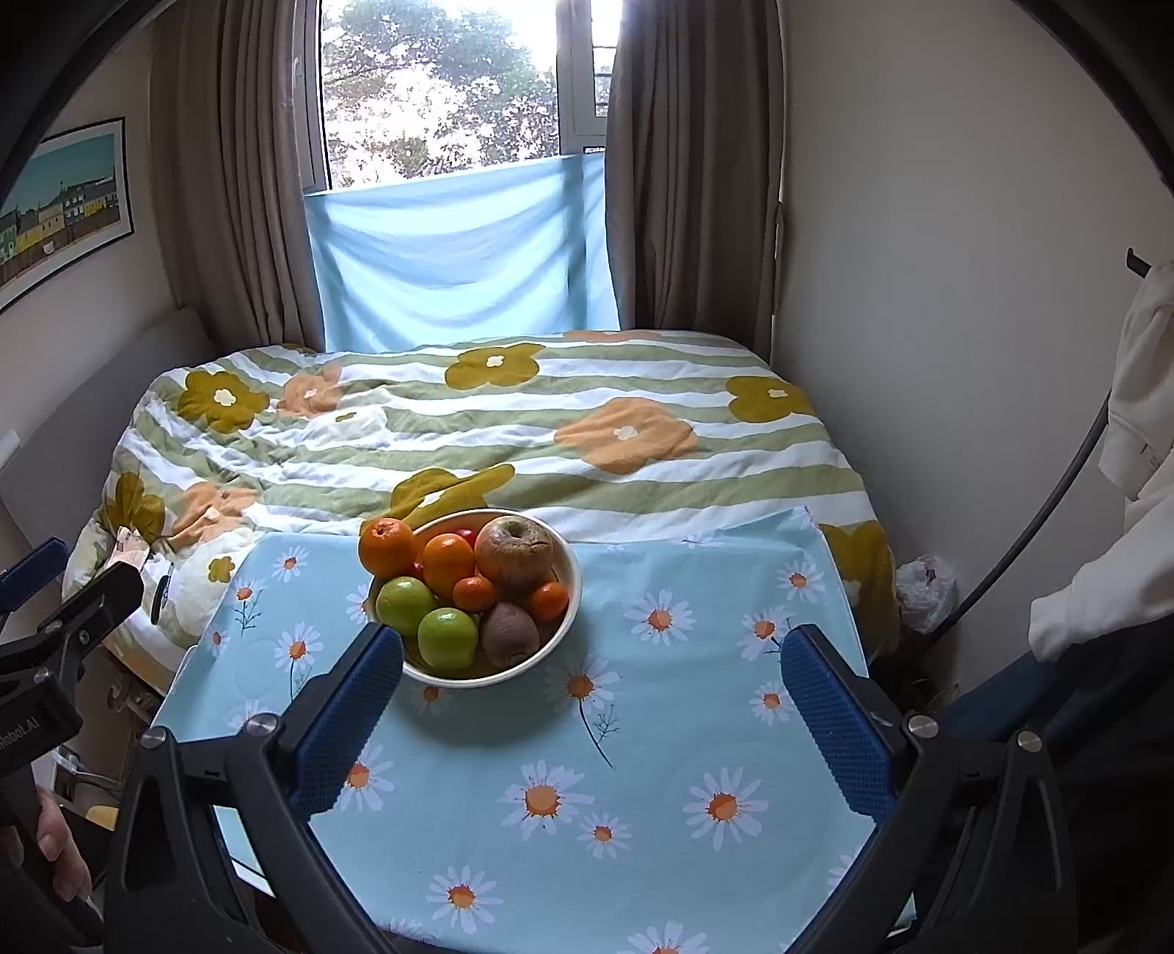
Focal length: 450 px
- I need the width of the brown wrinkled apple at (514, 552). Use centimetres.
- ~6.6 centimetres
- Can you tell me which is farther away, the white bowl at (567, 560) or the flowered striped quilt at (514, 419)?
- The flowered striped quilt
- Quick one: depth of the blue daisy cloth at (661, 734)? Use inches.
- ~12.5 inches
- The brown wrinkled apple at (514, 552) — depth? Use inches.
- ~14.8 inches
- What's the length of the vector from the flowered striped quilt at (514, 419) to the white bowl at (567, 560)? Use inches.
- ~25.0 inches
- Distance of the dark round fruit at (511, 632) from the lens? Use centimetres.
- ~34.4 centimetres
